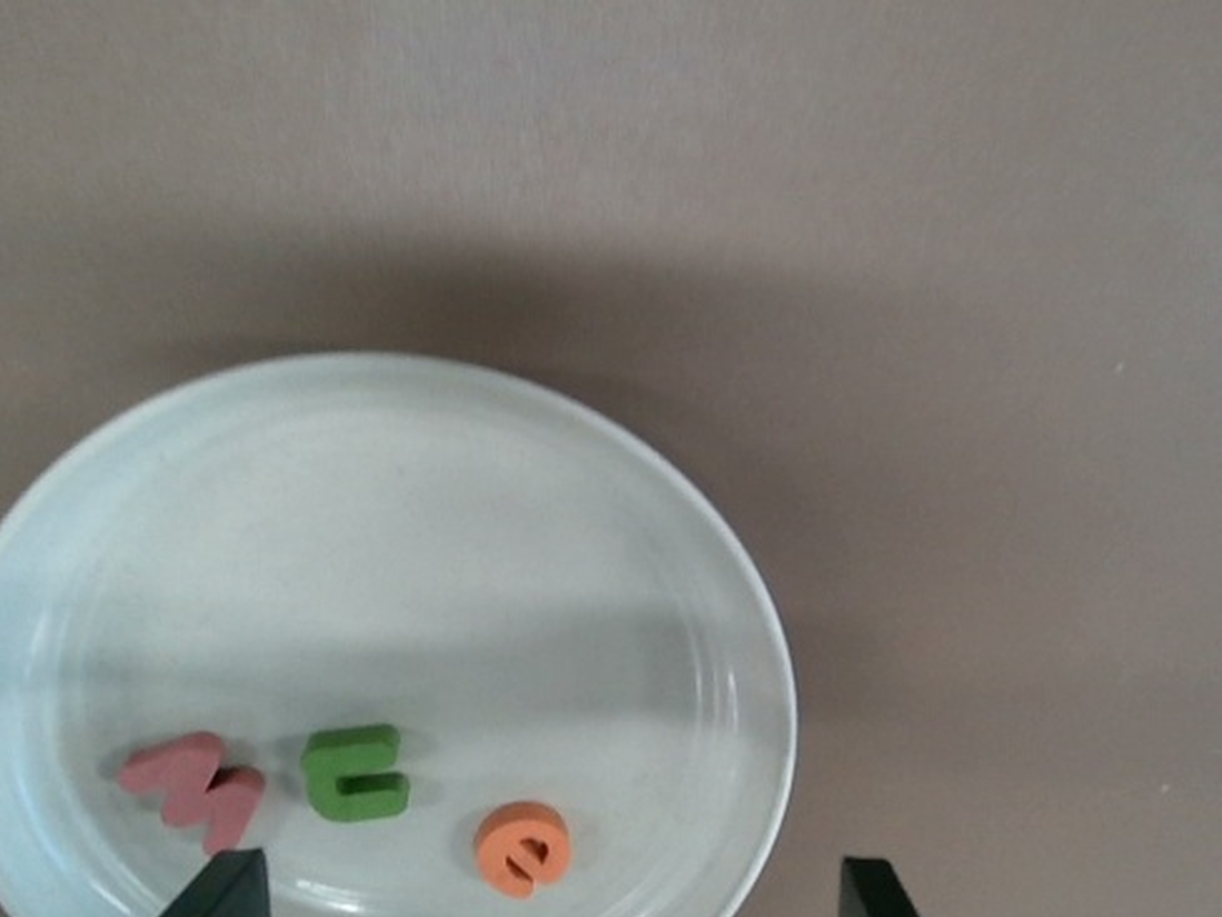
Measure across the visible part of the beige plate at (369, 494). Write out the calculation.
Physical span: about 19.7 cm
Opposite edges: (9, 513), (731, 915)
Span in pixels = sqrt((731 - 9)^2 + (915 - 513)^2) = 826 px
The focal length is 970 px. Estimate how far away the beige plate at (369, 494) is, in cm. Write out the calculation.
Depth = focal length * physical span / span in pixels = 970 * 19.7 / 826 = 23.1 cm
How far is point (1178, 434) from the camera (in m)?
0.253
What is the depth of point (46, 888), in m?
0.238
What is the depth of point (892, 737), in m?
0.274
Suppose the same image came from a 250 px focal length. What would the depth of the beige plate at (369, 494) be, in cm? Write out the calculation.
Depth = focal length * physical span / span in pixels = 250 * 19.7 / 826 = 6.0 cm
